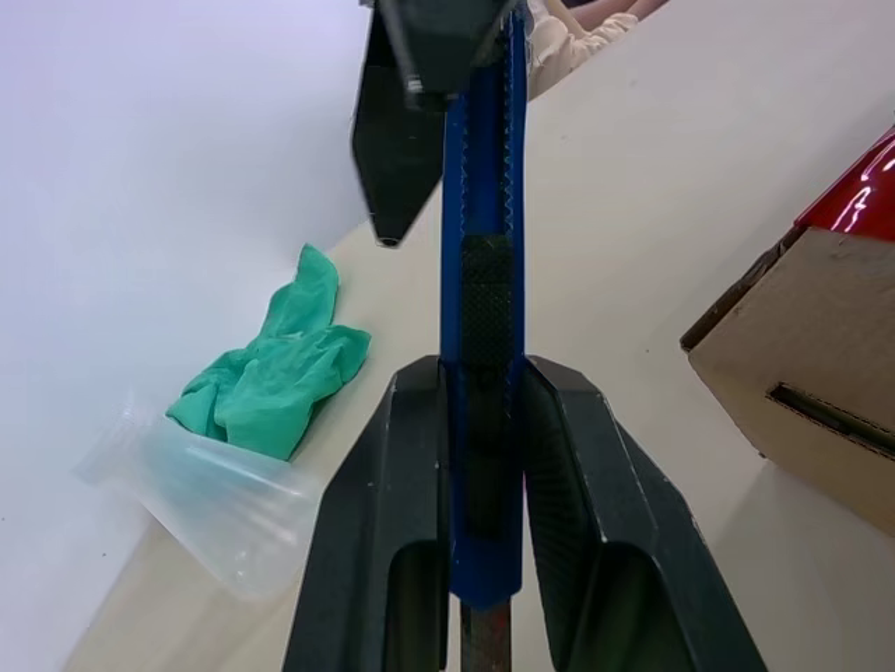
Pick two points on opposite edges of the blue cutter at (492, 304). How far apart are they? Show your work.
Physical span ≈ 1.3 cm
Edge pixels: (441, 304), (524, 305)
Span in pixels = sqrt((524 - 441)^2 + (305 - 304)^2) = 83 px
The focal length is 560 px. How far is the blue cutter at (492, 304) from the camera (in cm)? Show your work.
Distance = focal length * physical span / span in pixels = 560 * 1.3 / 83 = 8.8 cm
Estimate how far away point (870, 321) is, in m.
0.12
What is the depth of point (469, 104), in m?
0.09
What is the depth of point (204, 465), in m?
0.33
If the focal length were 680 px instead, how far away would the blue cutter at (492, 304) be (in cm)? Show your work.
Distance = focal length * physical span / span in pixels = 680 * 1.3 / 83 = 10.7 cm
